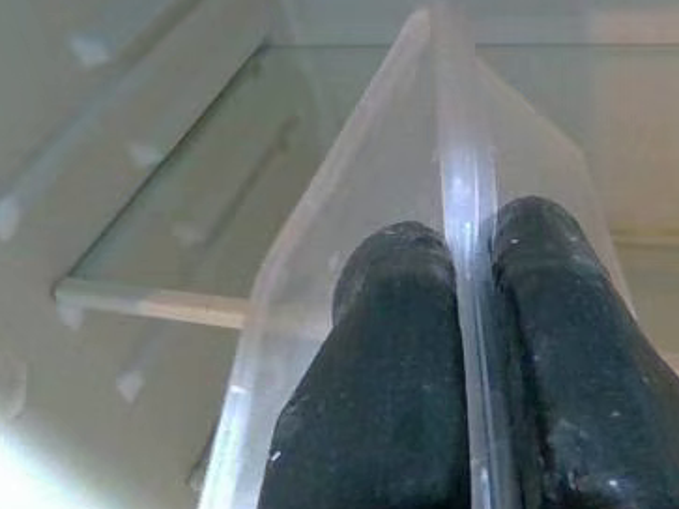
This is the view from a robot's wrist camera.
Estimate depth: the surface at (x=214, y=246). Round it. Approx. 47 centimetres.
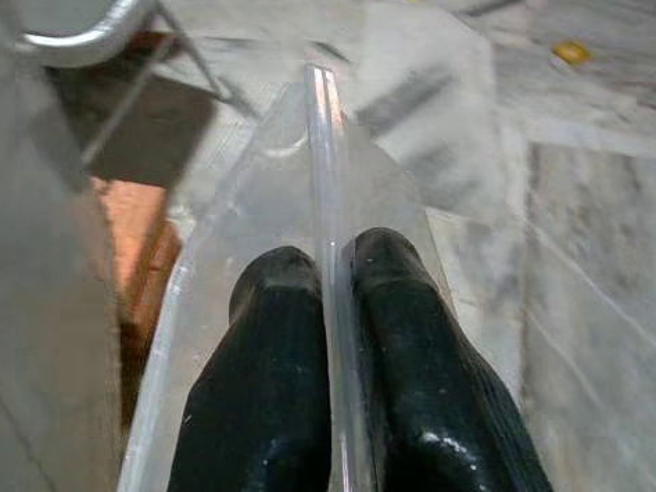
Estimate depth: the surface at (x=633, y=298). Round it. Approx. 101 centimetres.
